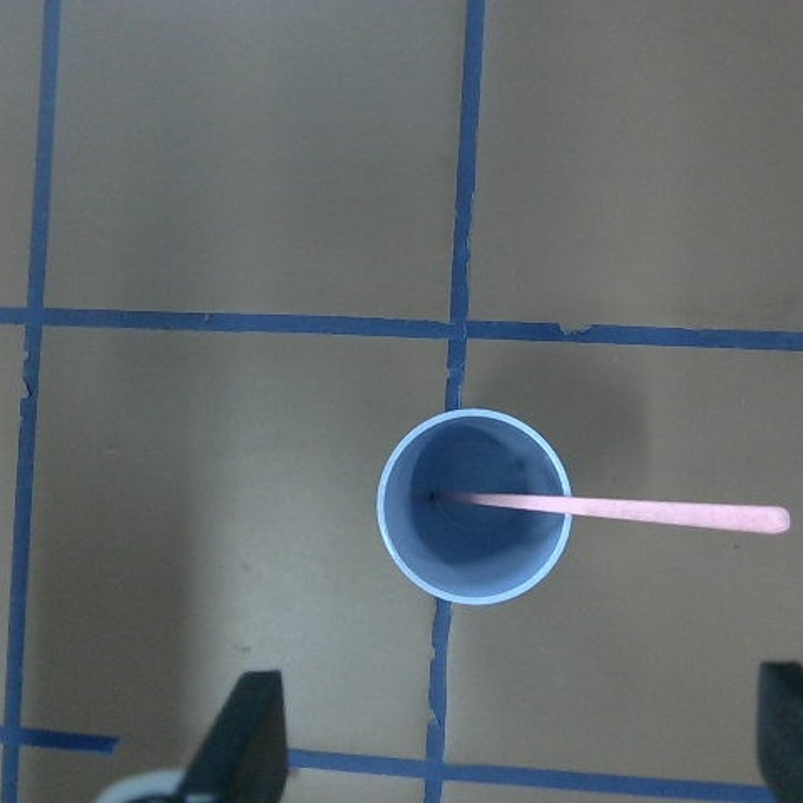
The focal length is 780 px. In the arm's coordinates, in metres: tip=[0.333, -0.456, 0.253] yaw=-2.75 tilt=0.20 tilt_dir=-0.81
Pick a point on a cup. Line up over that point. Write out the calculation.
Cup: at (464, 552)
Spot straight below the gripper: (518, 568)
Error right in the picture ≈ -0.026 m
Error up in the picture ≈ -0.001 m
Picture right, in the arm's axes = (cos(yaw), sin(yaw)) = (cos(-2.75), sin(-2.75)) = (-0.924, -0.382)
Picture up, in the arm's axes = (-sin(yaw), cos(yaw)) = (0.382, -0.924)
Move = error right × picture right + error up × picture up = -0.026 × (-0.924, -0.382) + (-0.001) × (0.382, -0.924) = (0.024, 0.011) m
Goal = tip + move = (0.333, -0.456) + (0.024, 0.011) = (0.357, -0.445) m
Distance to move = √(0.024² + 0.011²) = 0.026 m
Already lined up (within 0.02 m)? 0.026 ≥ 0.02, so no
